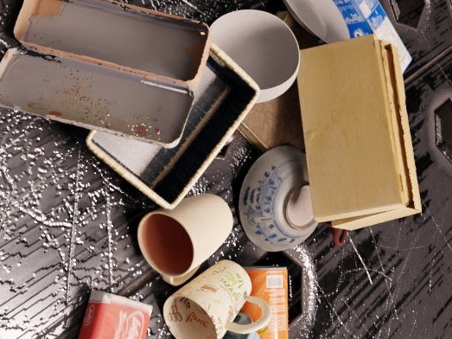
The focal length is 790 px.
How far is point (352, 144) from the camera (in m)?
1.041
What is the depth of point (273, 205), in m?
1.081
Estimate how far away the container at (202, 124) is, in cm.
94.7
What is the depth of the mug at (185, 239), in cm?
98.4
